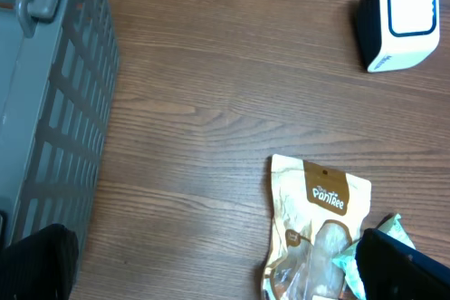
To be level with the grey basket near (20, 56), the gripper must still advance 3.6 inches.
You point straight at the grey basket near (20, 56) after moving 4.1 inches left and 1.6 inches up.
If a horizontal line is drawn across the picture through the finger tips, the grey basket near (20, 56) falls above it.
